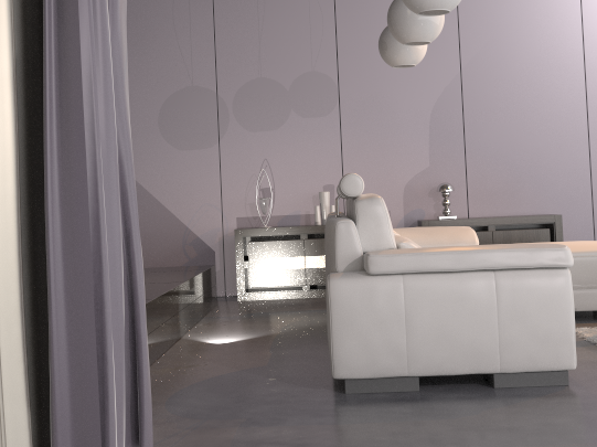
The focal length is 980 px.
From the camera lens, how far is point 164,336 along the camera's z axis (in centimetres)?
510

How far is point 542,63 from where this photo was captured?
7886mm

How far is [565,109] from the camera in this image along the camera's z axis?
25.9 feet

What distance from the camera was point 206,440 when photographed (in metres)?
3.14

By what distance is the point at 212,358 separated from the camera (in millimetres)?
4828

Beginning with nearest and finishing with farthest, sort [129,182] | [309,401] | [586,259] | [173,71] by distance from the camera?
[129,182], [309,401], [586,259], [173,71]

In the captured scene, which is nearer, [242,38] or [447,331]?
[447,331]

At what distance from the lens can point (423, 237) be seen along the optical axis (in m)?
6.19

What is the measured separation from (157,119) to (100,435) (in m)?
5.87

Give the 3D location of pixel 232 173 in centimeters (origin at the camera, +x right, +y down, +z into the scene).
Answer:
(-54, -41, 799)

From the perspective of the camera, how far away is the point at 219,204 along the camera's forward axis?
800 cm

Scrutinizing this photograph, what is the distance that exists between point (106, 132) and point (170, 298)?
2970mm

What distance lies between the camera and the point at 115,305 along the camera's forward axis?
242 centimetres

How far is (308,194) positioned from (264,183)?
14.6 inches

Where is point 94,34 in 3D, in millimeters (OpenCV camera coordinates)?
(-509, -470, 2410)

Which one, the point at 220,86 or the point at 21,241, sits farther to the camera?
the point at 220,86

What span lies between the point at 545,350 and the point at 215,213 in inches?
181

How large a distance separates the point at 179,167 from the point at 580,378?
473 cm

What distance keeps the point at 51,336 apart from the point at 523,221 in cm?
576

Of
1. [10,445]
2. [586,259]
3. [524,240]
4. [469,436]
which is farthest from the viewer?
[524,240]

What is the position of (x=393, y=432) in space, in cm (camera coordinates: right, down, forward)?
(30, 66, 315)

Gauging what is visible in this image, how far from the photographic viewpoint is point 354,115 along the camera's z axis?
795cm

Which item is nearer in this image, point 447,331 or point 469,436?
point 469,436
